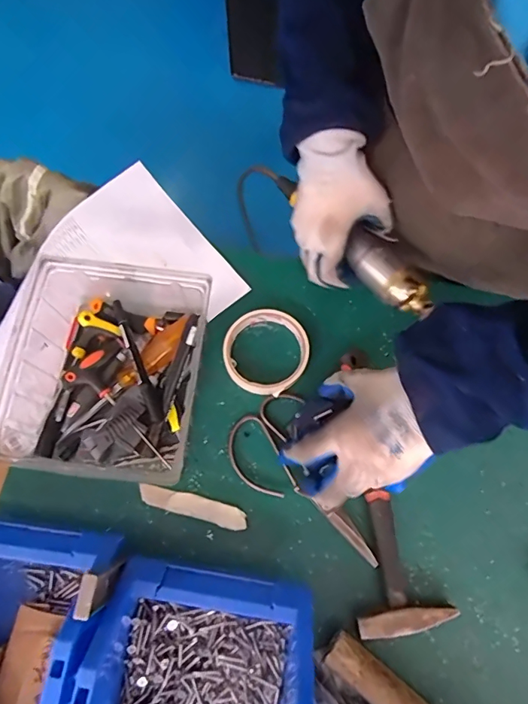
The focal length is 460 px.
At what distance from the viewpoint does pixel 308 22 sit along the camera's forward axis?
38.8 cm

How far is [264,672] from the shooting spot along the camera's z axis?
36.8cm

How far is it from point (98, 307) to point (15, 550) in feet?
0.770

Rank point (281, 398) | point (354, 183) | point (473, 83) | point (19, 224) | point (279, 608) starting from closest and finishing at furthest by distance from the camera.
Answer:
point (473, 83) → point (279, 608) → point (354, 183) → point (281, 398) → point (19, 224)

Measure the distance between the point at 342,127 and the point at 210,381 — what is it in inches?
10.74

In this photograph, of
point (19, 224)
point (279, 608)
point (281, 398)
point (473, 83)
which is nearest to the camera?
point (473, 83)

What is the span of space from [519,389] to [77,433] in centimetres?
38.9

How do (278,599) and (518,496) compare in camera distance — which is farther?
(518,496)

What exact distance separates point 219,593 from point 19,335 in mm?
277

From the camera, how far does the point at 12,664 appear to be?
0.378m

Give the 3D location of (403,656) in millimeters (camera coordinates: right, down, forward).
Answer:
(123, 269, 405)

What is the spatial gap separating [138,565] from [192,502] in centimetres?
7.6

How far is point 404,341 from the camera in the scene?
0.382 metres

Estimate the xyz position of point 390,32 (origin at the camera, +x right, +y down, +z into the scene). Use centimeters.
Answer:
(7.2, -18.1, 26.0)

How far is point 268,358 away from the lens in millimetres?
488

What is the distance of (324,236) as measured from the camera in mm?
434

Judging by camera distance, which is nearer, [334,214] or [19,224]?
[334,214]

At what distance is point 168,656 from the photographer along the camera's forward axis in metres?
0.375

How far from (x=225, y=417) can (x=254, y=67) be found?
1554mm

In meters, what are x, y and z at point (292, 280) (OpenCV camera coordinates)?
(0.032, -0.080, 0.512)

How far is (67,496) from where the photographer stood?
43.8 centimetres

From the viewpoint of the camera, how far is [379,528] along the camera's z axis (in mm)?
435

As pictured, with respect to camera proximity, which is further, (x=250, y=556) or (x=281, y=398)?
(x=281, y=398)
